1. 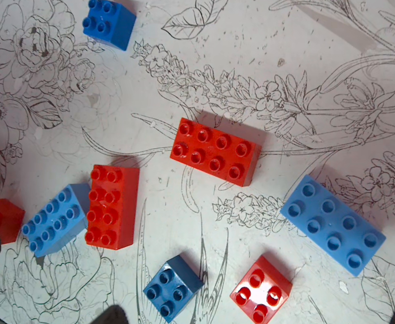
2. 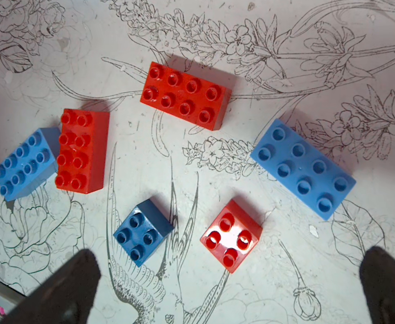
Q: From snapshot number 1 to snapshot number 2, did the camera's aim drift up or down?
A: down
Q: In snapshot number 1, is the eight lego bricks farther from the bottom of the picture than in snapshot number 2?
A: no
